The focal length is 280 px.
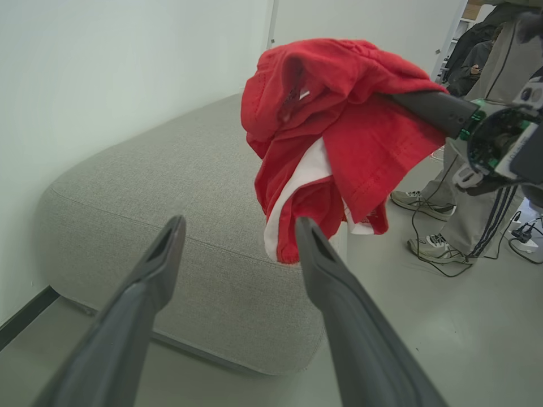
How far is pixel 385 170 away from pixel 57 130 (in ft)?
1.880

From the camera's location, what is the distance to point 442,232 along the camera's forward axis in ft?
3.480

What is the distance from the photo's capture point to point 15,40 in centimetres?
36.6

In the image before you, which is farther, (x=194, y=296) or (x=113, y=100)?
(x=113, y=100)

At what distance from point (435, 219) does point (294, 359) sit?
1.145m

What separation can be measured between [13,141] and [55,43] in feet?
0.603

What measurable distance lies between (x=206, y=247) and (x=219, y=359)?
23.0cm

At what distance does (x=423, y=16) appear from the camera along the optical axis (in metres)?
1.477

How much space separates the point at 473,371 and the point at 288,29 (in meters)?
1.618

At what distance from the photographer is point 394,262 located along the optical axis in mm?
1000

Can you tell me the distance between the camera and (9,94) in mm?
379

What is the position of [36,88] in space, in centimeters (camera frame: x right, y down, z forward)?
(-39.7, -19.8, 41.9)

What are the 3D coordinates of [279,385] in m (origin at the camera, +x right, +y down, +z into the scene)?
(0.018, 0.380, 0.546)

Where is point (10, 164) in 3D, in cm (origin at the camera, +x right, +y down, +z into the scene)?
(-43.8, -6.9, 40.5)

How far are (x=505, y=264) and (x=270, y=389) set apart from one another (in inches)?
43.09

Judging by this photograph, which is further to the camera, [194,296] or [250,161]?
[250,161]

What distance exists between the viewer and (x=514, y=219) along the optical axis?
4.316 feet

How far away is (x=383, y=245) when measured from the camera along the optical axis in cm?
108.1

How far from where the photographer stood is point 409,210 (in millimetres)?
1353

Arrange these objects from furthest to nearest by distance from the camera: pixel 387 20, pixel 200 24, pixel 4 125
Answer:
pixel 387 20
pixel 200 24
pixel 4 125

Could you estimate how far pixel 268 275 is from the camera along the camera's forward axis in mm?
394

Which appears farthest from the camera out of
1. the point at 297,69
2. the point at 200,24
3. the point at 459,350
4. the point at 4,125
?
the point at 200,24

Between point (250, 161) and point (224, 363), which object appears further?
point (250, 161)
